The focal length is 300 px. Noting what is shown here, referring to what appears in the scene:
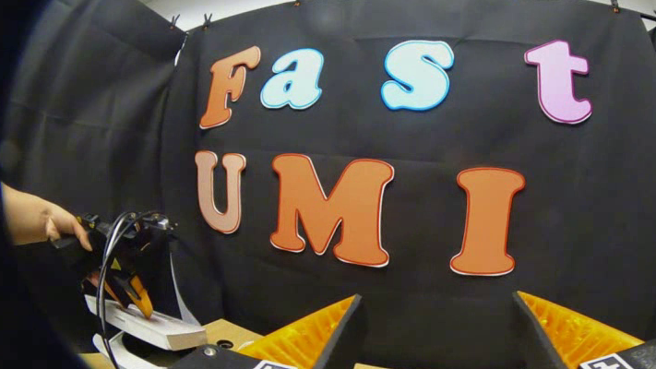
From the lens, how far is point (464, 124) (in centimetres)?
62.5

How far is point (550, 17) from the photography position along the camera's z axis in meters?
0.52

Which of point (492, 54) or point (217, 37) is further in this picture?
point (217, 37)

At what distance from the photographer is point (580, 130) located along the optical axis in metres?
0.49

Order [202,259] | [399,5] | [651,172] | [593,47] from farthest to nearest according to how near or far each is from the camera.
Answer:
[202,259] > [399,5] > [593,47] > [651,172]

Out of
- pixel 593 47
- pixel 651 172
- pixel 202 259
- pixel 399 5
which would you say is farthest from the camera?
pixel 202 259

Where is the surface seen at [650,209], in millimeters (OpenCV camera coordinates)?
(764, 96, 388)

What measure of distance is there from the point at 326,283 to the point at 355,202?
0.27 m

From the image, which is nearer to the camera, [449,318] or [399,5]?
[449,318]

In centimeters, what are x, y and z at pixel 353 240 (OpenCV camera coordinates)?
(6.0, 16.0, 73.8)

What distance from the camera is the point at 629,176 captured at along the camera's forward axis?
42.6cm

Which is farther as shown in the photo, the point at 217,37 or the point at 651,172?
the point at 217,37

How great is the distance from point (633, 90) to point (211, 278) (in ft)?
4.81

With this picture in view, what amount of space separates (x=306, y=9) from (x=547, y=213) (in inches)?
40.18

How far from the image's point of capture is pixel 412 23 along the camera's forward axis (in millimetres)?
699

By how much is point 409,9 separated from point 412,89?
317 mm

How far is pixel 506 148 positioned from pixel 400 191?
0.919ft

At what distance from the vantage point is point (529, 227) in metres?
0.55

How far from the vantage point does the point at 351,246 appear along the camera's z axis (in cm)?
74.1

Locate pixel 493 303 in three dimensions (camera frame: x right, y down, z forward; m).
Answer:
(0.369, 0.342, 0.578)

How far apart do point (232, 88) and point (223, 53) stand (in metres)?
0.22

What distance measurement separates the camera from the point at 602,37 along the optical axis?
1.474 ft

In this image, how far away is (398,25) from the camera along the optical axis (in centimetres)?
71.9
